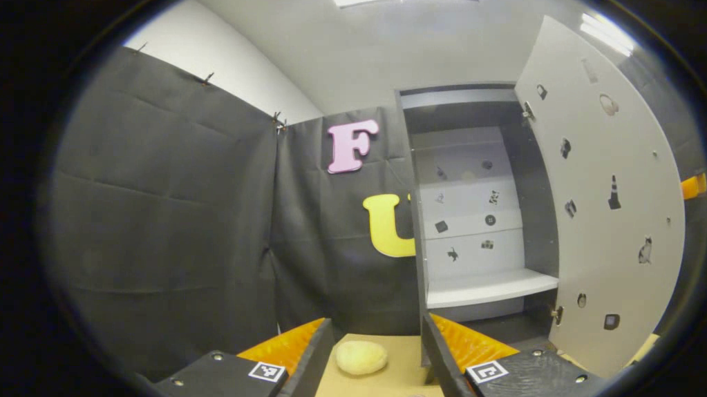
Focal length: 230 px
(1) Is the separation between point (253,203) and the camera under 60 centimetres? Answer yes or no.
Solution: No.
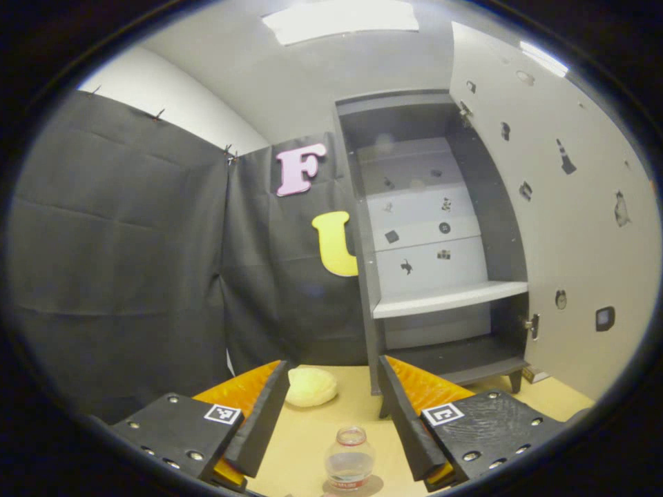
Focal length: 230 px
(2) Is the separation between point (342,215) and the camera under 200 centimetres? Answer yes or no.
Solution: Yes.
